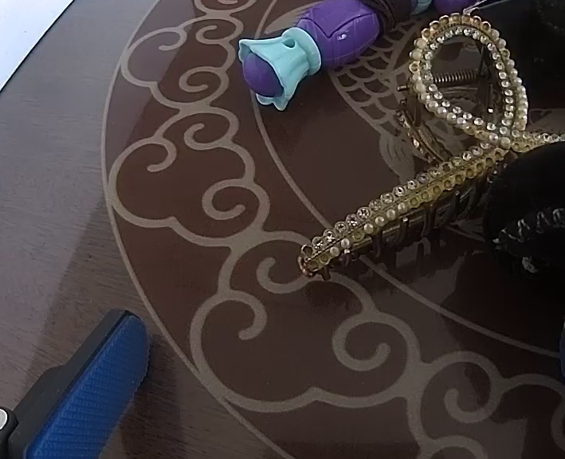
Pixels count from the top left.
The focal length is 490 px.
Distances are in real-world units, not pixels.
The spot at (36, 195) and the spot at (13, 162) are 0.022 m apart.
Ranking the spot at (76, 233) and the spot at (6, 4) by depth, the farther comes out as the spot at (6, 4).
Between the spot at (490, 79) and the spot at (445, 455), the one lying at greater depth is the spot at (490, 79).
Measured from the camera, the farther of the spot at (562, 353) and the spot at (13, 162) is the spot at (13, 162).
